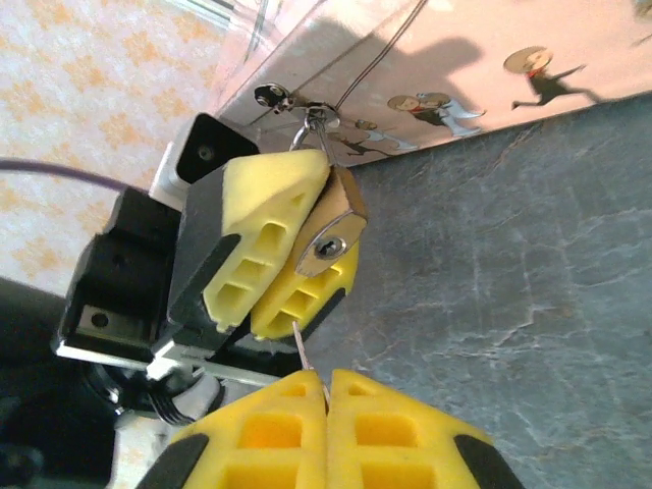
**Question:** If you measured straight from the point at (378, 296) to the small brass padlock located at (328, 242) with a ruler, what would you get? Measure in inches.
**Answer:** 3.6 inches.

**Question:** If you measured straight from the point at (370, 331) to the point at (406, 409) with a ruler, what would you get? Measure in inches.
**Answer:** 5.4 inches.

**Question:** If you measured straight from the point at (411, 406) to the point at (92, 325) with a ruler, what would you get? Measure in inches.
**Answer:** 4.7 inches.

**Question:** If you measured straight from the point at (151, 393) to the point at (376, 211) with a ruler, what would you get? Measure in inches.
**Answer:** 5.7 inches.

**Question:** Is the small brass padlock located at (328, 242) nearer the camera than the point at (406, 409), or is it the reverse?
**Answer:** The point at (406, 409).

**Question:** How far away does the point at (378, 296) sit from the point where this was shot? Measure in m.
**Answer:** 0.209 metres.

